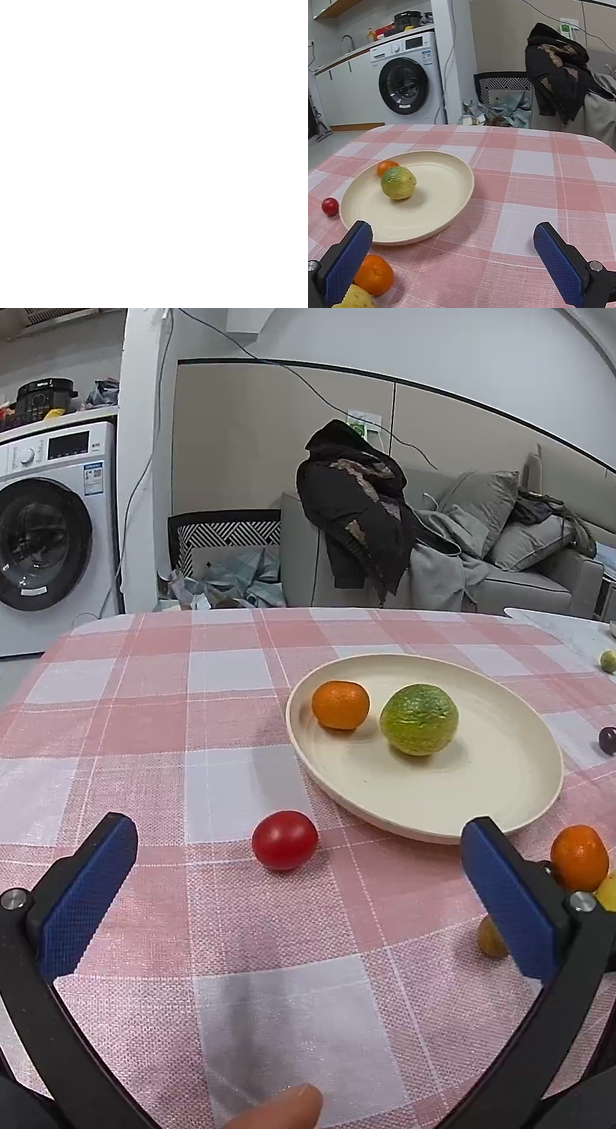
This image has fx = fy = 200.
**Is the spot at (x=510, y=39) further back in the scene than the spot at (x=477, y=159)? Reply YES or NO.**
YES.

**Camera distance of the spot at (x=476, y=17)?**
Approximately 191 centimeters.

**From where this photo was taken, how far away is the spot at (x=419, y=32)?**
Approximately 145 centimeters.

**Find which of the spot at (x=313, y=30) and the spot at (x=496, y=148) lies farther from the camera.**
The spot at (x=313, y=30).

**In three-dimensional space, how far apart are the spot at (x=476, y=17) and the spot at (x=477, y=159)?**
Approximately 225 centimeters.

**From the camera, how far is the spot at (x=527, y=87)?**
Approximately 206 centimeters.

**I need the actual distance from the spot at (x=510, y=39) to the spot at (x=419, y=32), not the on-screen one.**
Approximately 105 centimeters.

